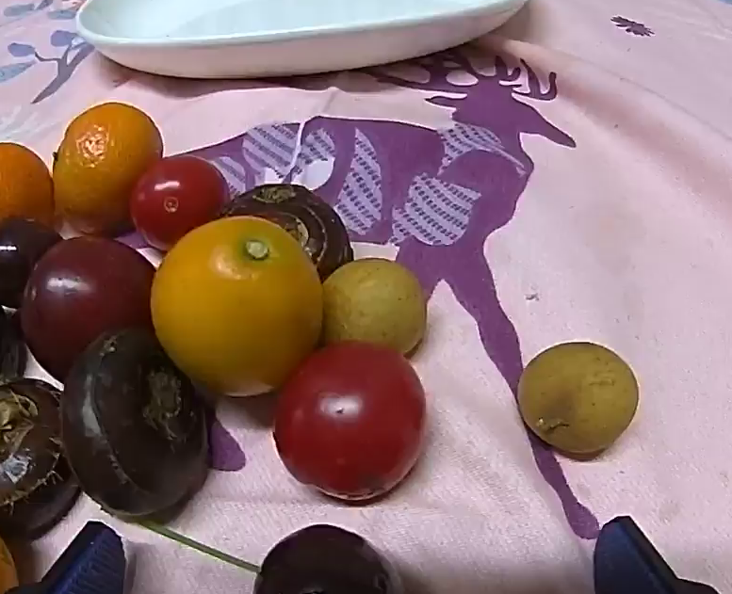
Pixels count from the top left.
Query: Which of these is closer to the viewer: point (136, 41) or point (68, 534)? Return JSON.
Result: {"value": "point (68, 534)"}
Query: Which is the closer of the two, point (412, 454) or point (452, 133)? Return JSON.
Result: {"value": "point (412, 454)"}
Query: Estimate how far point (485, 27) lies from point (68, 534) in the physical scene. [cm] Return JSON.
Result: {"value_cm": 24.7}
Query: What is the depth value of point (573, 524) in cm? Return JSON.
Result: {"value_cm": 11.0}
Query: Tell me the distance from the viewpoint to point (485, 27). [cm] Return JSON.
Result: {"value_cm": 23.8}
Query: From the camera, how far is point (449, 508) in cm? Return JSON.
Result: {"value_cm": 11.4}
